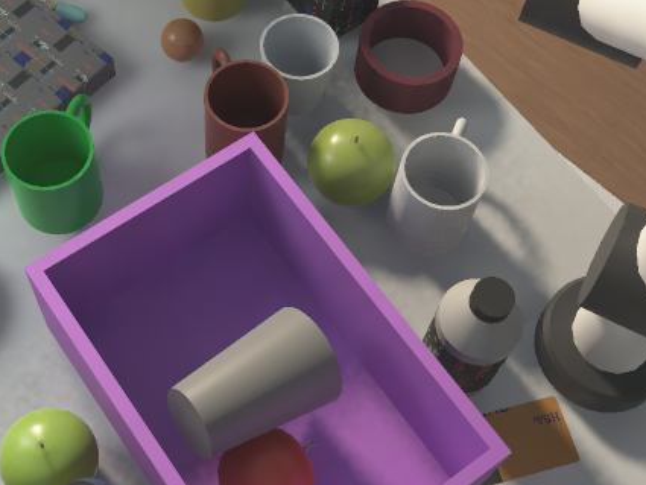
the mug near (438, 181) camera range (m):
0.951
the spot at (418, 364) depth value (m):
0.776
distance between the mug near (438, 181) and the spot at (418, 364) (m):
0.225
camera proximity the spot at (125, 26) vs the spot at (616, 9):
spot at (616, 9)
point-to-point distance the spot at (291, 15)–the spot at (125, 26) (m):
0.173
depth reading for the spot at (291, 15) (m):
0.938
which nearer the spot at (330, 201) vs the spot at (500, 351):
spot at (500, 351)
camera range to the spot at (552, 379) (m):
0.886
